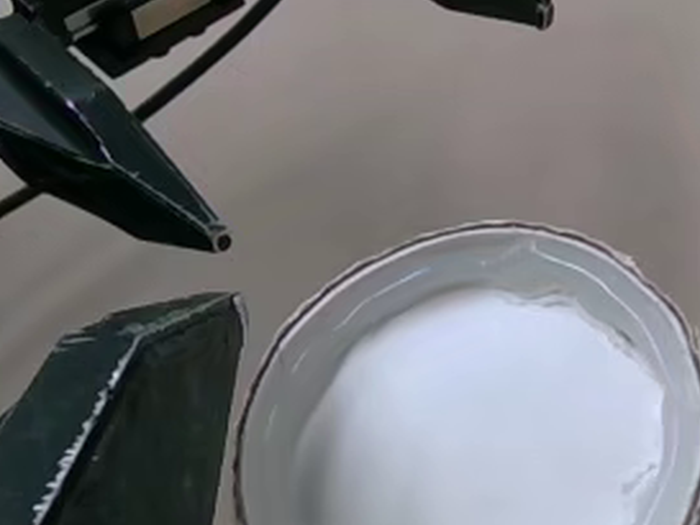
Input: Who's farther from the camera here, the spot at pixel (560, 201) or the spot at pixel (457, 428)?
Output: the spot at pixel (560, 201)
Input: From where this photo was taken, how far away is the spot at pixel (478, 513), in millimetres? No need to be exact.
Output: 114 mm
Input: The spot at pixel (634, 175) is less than 200 mm from camera, true? Return a boolean.
Output: false
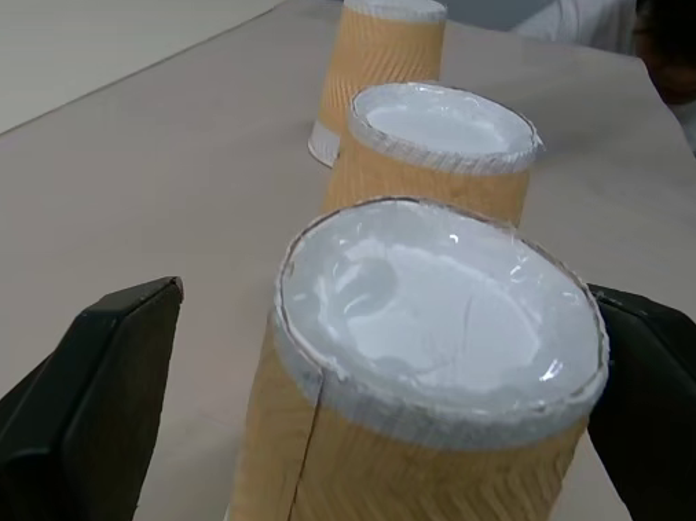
Input: Who's farther from the camera here, the spot at pixel (623, 492) or the spot at pixel (450, 135)?
Output: the spot at pixel (450, 135)
Input: From where this photo was taken, how far away is the spot at pixel (99, 344), in millimetres? No need to be exact.
Output: 68 mm
Input: The spot at pixel (687, 73) is less than 500 mm from camera, true? Return a boolean.
Output: false
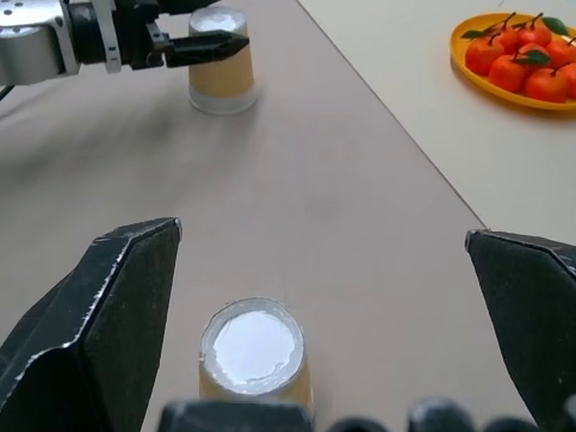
Input: Who's farther from the camera here, the spot at pixel (453, 99) or the spot at pixel (507, 198)?
Output: the spot at pixel (453, 99)
Input: From where this photo was taken, how far away is the spot at pixel (447, 112), in millimetres? No need to be exact.
Output: 495 mm
Input: The spot at pixel (18, 147) is less than 600 mm from camera, true? Return a boolean.
Output: true
